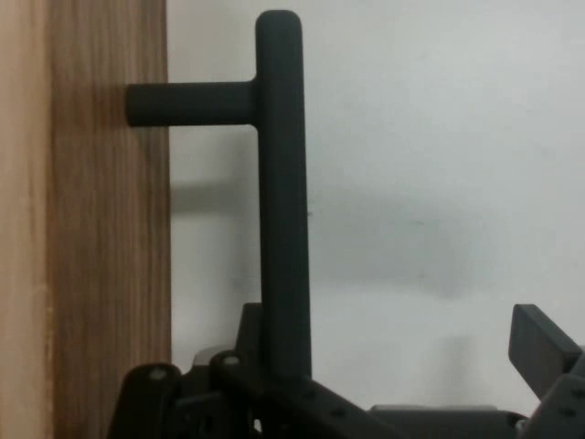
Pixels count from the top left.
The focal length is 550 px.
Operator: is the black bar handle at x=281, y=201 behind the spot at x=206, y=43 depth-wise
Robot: no
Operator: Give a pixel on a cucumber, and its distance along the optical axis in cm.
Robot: not visible
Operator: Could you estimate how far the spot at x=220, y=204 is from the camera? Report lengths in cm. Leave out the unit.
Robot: 24.7
